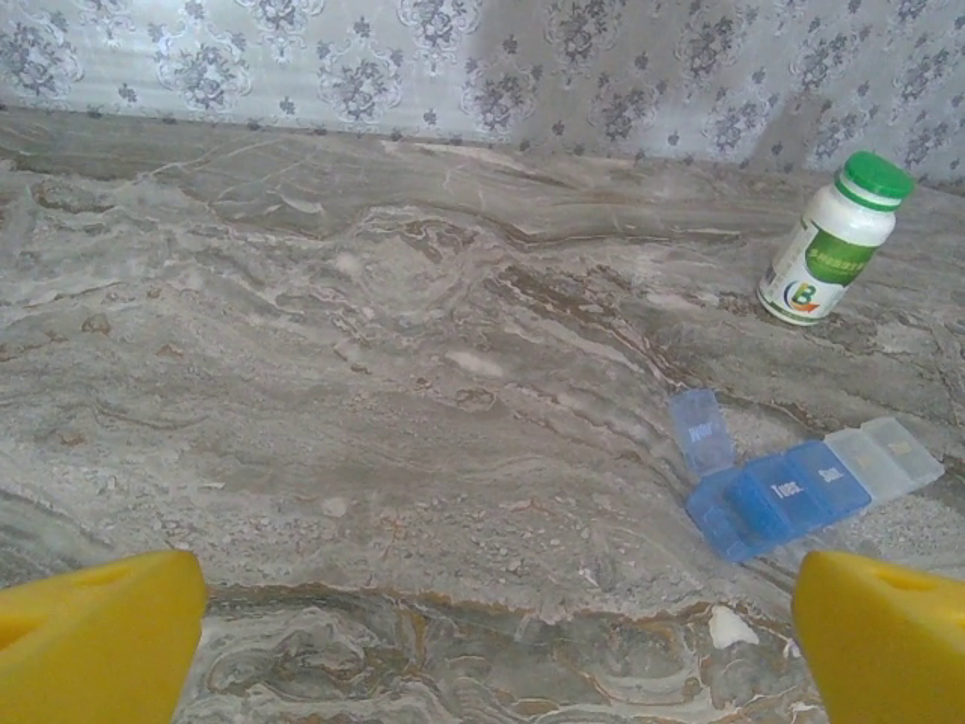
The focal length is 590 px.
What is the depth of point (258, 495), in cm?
25.9
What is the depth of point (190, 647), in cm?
9.1
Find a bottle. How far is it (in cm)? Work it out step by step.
Pixel: (846, 222)
Opposite edges: (801, 218), (867, 262)
Size in pixels = sqrt((867 - 801)^2 + (262 - 218)^2) = 79 px
Real size: about 4.9 cm
Depth = focal length * real size / size in pixels = 590 * 4.9 / 79 = 36.6 cm
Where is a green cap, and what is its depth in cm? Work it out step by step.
Pixel: (869, 172)
Opposite edges: (847, 161), (911, 193)
Size in pixels = sqrt((911 - 847)^2 + (193 - 161)^2) = 72 px
Real size: about 4.0 cm
Depth = focal length * real size / size in pixels = 590 * 4.0 / 72 = 32.8 cm
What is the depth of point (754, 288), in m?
0.437
